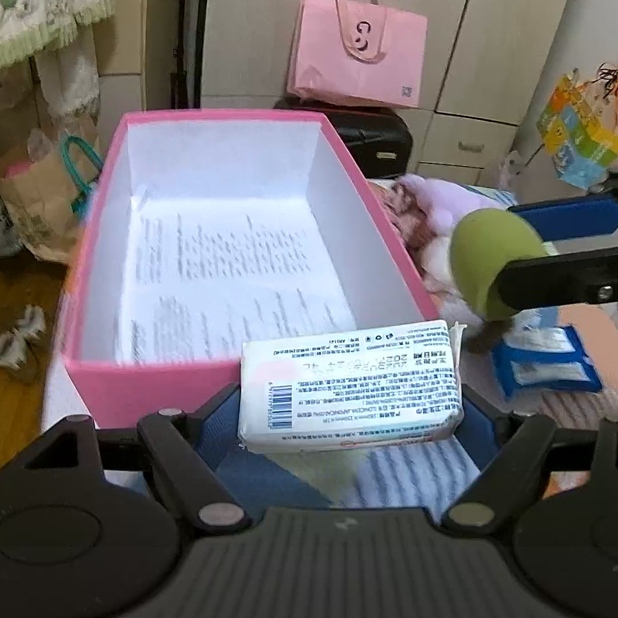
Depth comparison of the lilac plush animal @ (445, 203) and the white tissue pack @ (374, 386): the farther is the lilac plush animal.
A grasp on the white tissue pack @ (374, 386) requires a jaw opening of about 39mm.
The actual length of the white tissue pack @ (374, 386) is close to 73mm.
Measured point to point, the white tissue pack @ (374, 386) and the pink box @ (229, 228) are 321mm apart.
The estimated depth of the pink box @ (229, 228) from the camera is 415mm.
